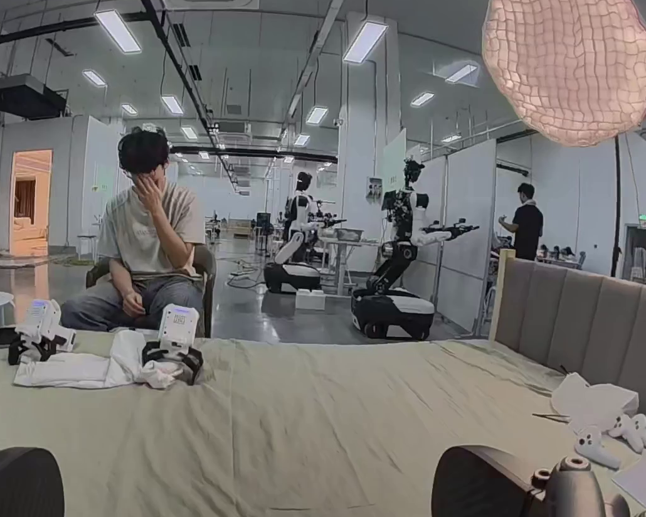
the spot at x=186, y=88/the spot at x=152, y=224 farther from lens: the spot at x=186, y=88
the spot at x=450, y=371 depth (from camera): 3 ft
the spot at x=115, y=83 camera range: 20 ft
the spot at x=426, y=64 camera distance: 22 ft
